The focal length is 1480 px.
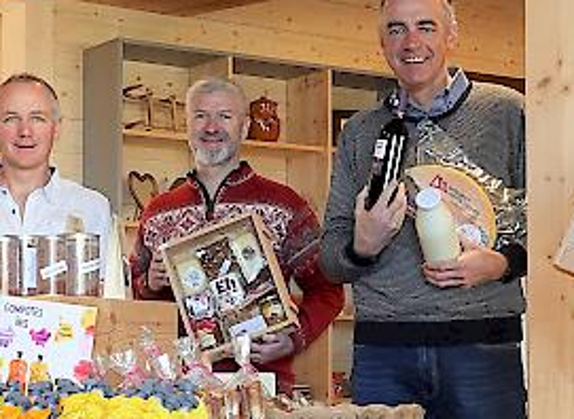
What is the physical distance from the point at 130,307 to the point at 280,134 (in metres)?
4.63

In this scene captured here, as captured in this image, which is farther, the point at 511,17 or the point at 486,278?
the point at 511,17

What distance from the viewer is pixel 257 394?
8.83ft

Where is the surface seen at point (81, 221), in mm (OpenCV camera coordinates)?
(-454, 27, 3313)

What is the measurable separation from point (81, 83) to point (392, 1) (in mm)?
3854

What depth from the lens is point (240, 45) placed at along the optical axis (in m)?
7.53

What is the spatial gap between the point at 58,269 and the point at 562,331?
1.02 m

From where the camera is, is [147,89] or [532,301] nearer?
[532,301]

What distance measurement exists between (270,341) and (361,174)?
1.52ft

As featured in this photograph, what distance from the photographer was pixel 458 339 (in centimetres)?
326

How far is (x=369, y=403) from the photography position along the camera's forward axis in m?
3.34

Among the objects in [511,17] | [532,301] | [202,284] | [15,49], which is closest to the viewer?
[532,301]

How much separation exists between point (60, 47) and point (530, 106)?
453 centimetres

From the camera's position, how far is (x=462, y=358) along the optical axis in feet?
10.7

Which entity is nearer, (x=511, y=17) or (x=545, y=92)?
(x=545, y=92)

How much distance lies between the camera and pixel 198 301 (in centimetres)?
336

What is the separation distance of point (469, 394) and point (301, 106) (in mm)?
4476

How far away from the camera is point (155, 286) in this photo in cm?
381

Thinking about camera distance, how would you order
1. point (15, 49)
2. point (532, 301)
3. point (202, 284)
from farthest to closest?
point (15, 49) > point (202, 284) > point (532, 301)

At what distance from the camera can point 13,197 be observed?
359 centimetres

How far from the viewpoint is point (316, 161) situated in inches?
296

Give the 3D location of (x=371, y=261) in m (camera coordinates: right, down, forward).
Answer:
(0.19, 0.12, 3.32)

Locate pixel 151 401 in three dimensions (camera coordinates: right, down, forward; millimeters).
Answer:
(-222, 314, 2429)
